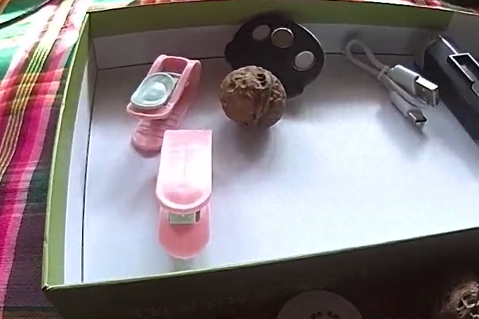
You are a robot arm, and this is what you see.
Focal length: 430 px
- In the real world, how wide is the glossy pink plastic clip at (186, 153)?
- 1.7 cm.
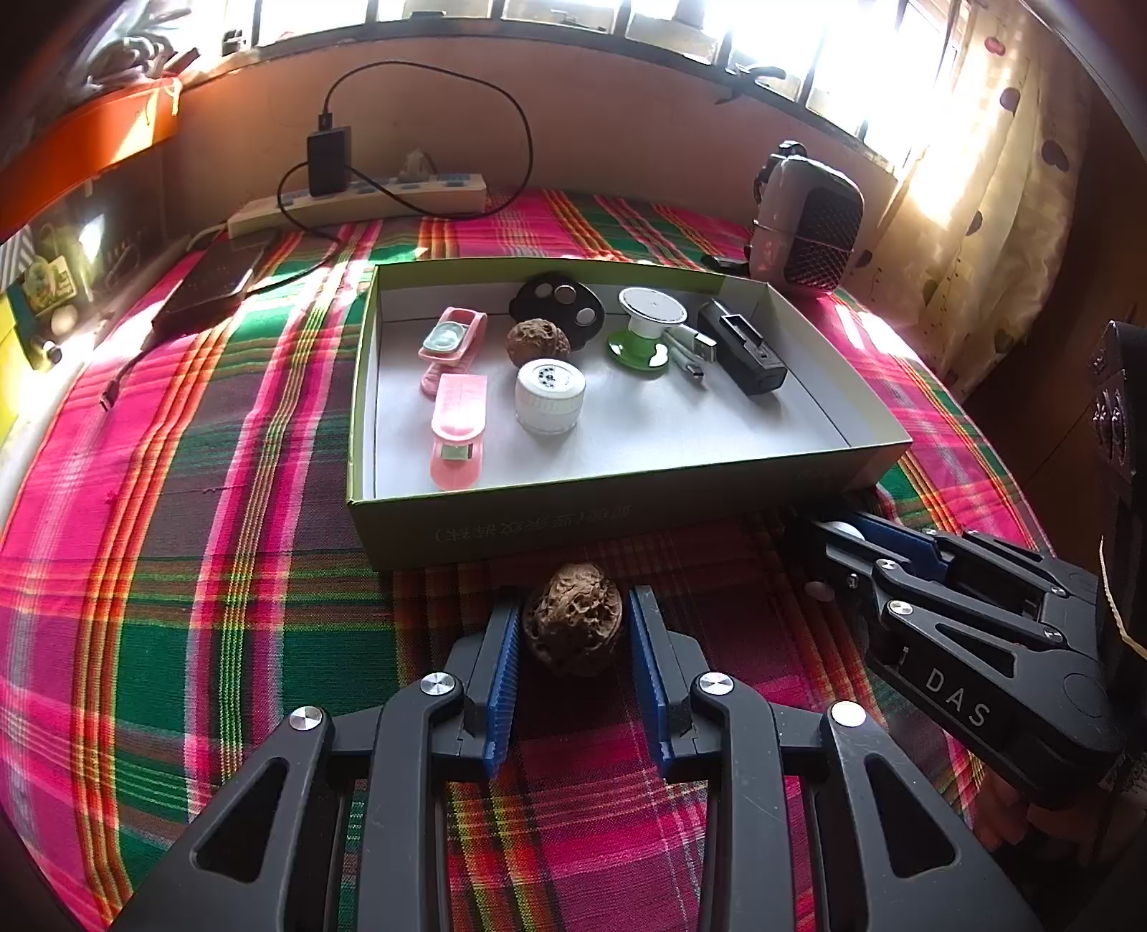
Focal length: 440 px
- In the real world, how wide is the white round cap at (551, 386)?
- 2.6 cm.
